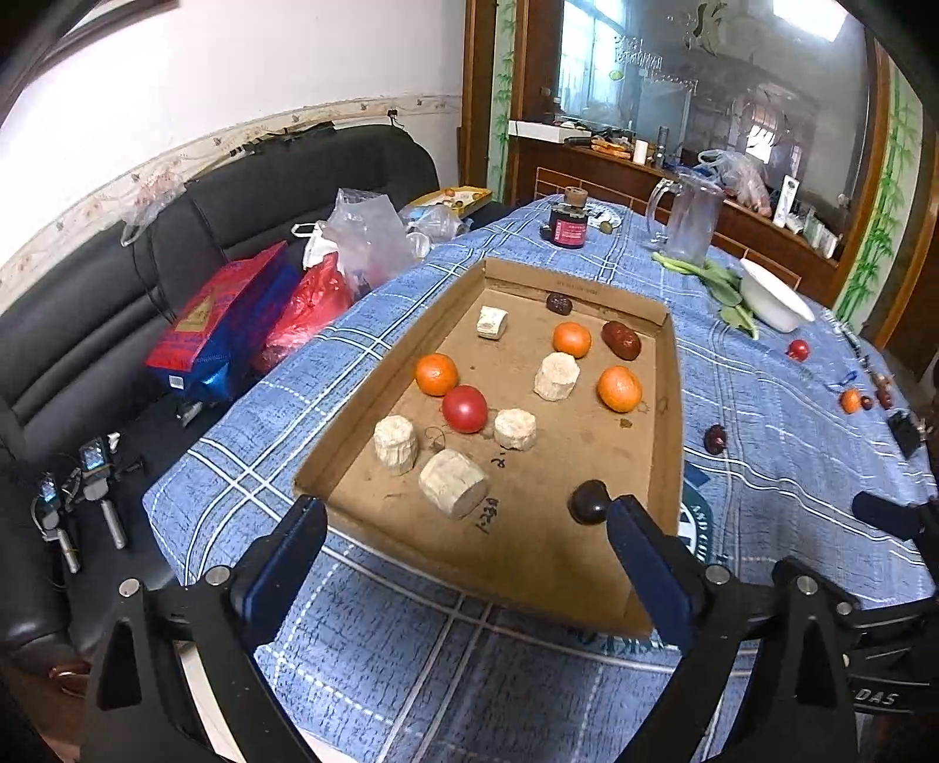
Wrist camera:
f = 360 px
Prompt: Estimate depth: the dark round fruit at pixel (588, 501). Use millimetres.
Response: 193 mm.

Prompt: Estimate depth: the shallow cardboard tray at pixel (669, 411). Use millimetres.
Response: 241 mm.

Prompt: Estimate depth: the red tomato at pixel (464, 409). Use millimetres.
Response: 232 mm.

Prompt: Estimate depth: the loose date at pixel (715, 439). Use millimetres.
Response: 237 mm.

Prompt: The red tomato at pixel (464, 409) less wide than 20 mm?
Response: No.

